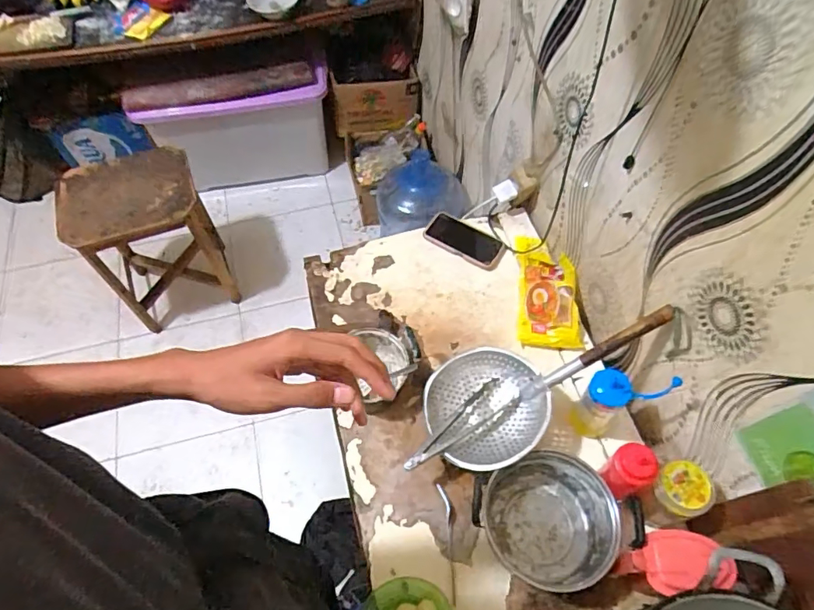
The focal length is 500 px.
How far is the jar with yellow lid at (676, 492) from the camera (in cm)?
75.5
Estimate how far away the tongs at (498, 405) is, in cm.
84.8
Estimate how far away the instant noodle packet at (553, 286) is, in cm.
103.7
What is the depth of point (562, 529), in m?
0.74
